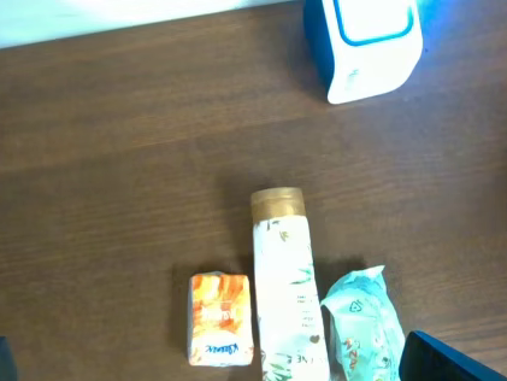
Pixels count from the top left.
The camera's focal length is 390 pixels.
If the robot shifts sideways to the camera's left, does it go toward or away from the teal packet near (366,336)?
away from
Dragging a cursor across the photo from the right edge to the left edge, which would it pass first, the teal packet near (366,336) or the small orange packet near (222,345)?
the teal packet
